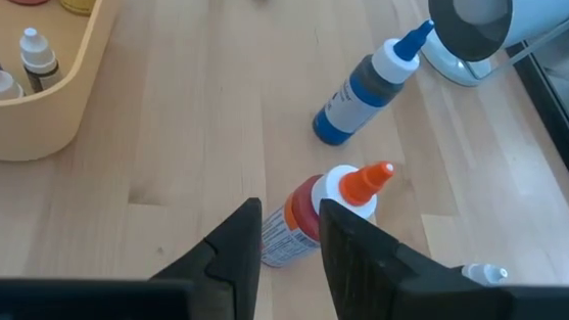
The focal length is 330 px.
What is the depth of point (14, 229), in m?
0.177
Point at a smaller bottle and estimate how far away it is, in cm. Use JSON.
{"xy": [2, 88], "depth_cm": 16.7}
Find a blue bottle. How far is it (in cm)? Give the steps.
Location: (374, 83)
Edges: (319, 137), (432, 24)
Apparent span = sqrt((432 - 319)**2 + (137 - 24)**2) = 160 px
Actual span ~ 11.4 cm
Depth = focal length * actual span / apparent span = 330 * 11.4 / 160 = 23.5 cm
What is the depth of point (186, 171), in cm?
22.4
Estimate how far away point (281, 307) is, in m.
0.205
